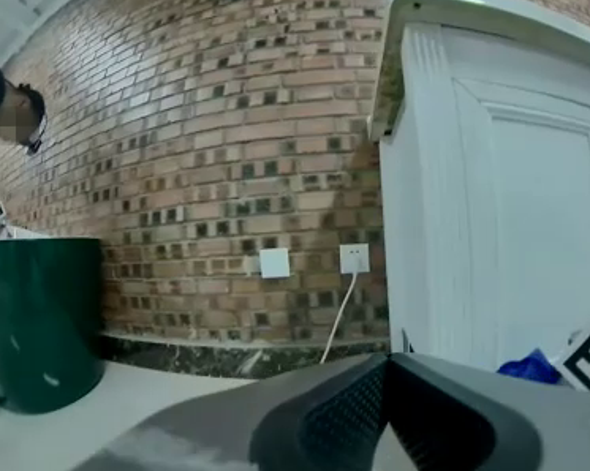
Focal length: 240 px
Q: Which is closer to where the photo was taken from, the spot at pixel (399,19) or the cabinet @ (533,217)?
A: Closer: the cabinet @ (533,217)
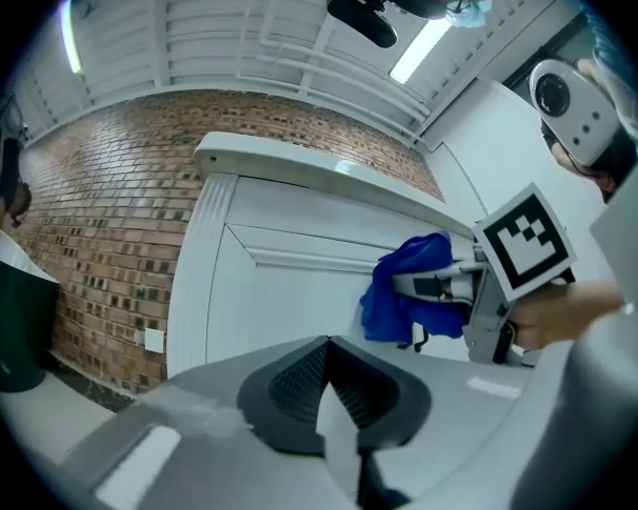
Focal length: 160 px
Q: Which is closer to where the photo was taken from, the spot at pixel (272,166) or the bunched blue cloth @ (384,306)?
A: Closer: the bunched blue cloth @ (384,306)
